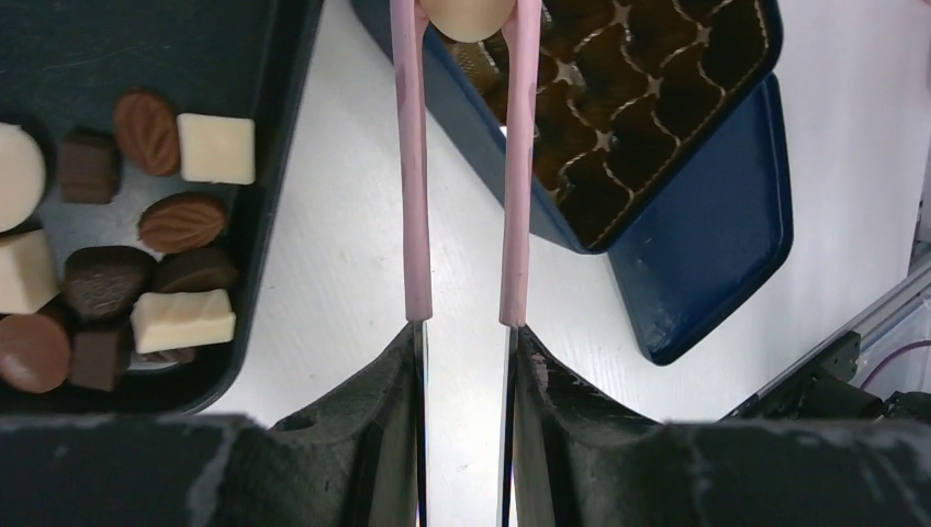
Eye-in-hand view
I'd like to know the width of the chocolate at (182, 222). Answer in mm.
24 mm

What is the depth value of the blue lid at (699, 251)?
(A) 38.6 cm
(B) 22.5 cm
A

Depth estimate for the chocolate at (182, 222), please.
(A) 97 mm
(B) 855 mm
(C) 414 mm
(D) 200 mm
D

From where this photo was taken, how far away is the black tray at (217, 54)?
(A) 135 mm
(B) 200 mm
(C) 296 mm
B

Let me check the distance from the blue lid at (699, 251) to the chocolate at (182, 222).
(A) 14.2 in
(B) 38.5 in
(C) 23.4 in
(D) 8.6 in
A

